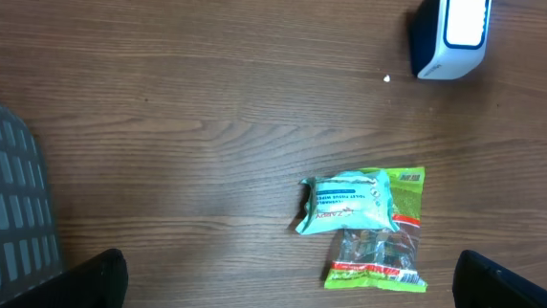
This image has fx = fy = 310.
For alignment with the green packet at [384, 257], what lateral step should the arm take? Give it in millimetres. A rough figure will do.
Right 131 millimetres.
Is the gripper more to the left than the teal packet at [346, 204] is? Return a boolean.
True
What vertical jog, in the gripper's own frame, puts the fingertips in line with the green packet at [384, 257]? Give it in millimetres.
Down 226 millimetres.
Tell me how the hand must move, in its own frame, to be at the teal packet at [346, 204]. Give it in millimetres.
Right 76 millimetres / down 150 millimetres / forward 252 millimetres.
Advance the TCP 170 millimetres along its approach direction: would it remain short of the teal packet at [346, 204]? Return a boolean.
True
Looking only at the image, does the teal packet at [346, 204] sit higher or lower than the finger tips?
Higher.
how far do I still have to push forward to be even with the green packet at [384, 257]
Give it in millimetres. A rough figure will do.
238 millimetres.
